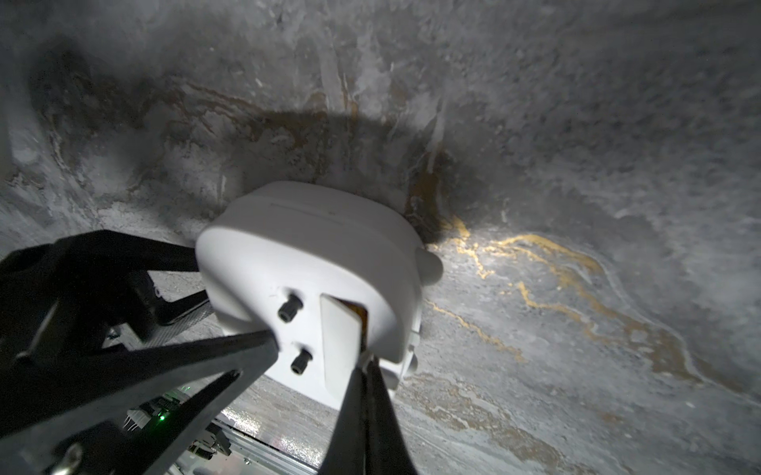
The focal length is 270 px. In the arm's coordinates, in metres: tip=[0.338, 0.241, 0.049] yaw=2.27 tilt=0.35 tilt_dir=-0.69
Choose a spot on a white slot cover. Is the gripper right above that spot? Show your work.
White slot cover: pixel (340, 342)
Where the gripper would land: (401, 298)
Offset right in the image ≈ -0.013 m
Offset up in the image ≈ 0.011 m (measured in the arm's xy plane; from this camera angle, the point appears below the landing spot)
Image right, in the arm's axes = (cos(yaw), sin(yaw)) = (cos(2.27), sin(2.27)) = (-0.644, 0.765)
Image up, in the arm's axes = (-sin(yaw), cos(yaw)) = (-0.765, -0.644)
Move = offset right × image right + offset up × image up = -0.013 × (-0.644, 0.765) + 0.011 × (-0.765, -0.644) = (0.000, -0.017) m
New position = tip + move = (0.338, 0.241) + (0.000, -0.017) = (0.338, 0.224) m
Distance to move = √(0.000² + (-0.017)²) = 0.017 m
Lined up (within 0.02 m)? 0.017 < 0.02, so yes
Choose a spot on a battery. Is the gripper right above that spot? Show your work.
Battery: pixel (360, 316)
Where the gripper would land: (401, 298)
Offset right in the image ≈ -0.005 m
Offset up in the image ≈ 0.027 m (measured in the arm's xy plane; from this camera angle, the point appears below the landing spot)
Image right, in the arm's axes = (cos(yaw), sin(yaw)) = (cos(2.27), sin(2.27)) = (-0.644, 0.765)
Image up, in the arm's axes = (-sin(yaw), cos(yaw)) = (-0.765, -0.644)
Move = offset right × image right + offset up × image up = -0.005 × (-0.644, 0.765) + 0.027 × (-0.765, -0.644) = (-0.017, -0.021) m
New position = tip + move = (0.338, 0.241) + (-0.017, -0.021) = (0.321, 0.220) m
Distance to move = √((-0.017)² + (-0.021)²) = 0.027 m
Lined up (within 0.02 m)? 0.027 ≥ 0.02, so no
